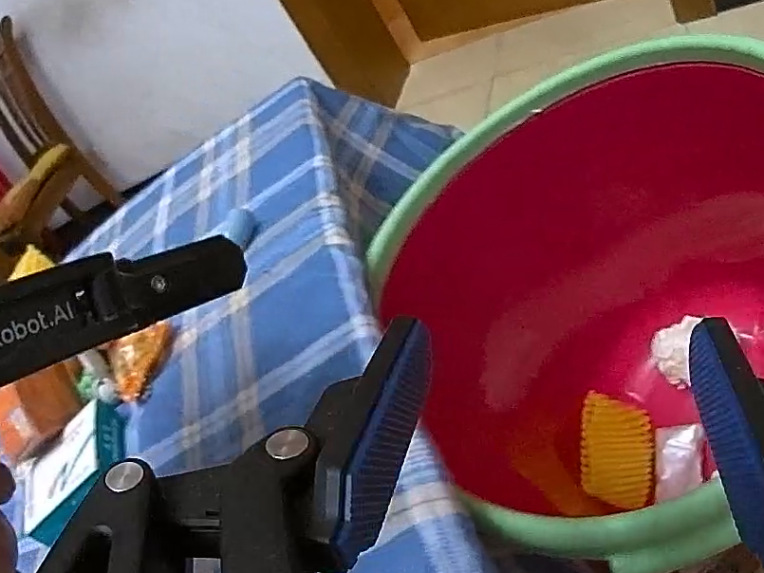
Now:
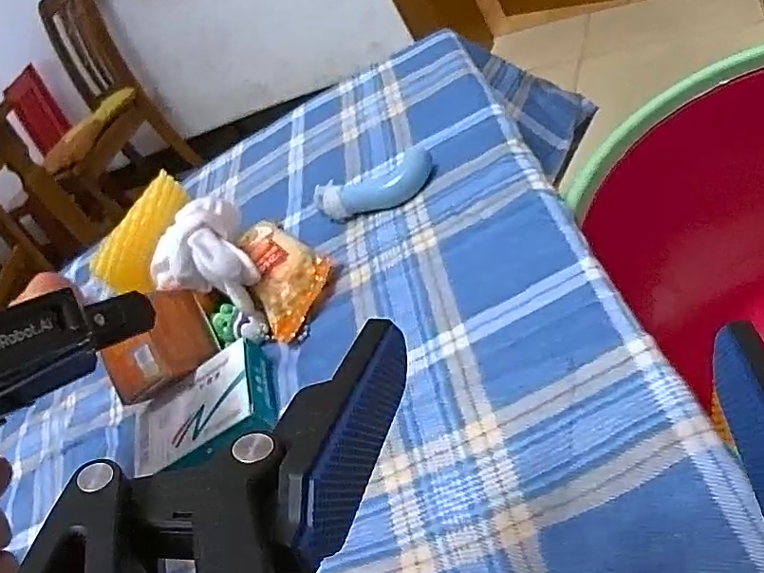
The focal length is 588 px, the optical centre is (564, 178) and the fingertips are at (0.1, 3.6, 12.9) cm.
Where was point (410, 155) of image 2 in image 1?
[234, 214]
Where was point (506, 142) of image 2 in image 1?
[317, 196]
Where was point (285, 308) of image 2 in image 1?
[130, 370]
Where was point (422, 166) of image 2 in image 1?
[244, 225]
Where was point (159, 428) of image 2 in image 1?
[40, 482]
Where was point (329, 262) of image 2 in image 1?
[168, 323]
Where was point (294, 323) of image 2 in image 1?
[137, 383]
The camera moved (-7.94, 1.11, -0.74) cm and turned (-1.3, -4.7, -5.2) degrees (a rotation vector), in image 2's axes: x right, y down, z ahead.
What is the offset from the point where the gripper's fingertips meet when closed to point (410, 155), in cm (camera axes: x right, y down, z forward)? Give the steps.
Match in image 1: (234, 214)
Lens distortion: too large to triangulate
Depth by eye ≈ 31.5 cm
Right of the camera ≈ -8.5 cm
Down from the camera ≈ -1.3 cm
Offset = (right, down, depth) - fingertips = (-8.5, -1.3, 31.5) - (0.1, 3.6, 12.9) = (-8.6, -4.9, 18.6) cm
Between the fingers? no
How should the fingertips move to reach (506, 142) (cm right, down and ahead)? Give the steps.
Match in image 1: (317, 196)
Lens distortion: too large to triangulate
Depth by eye ≈ 32.3 cm
Right of the camera = (x - centre x) × depth / focal length = (506 - 564) × 32.3 / 588 = -3.2 cm
Down from the camera = (y - centre y) × depth / focal length = (142 - 178) × 32.3 / 588 = -2.0 cm
Offset = (right, down, depth) - fingertips = (-3.2, -2.0, 32.3) - (0.1, 3.6, 12.9) = (-3.3, -5.6, 19.4) cm
Between the fingers? no
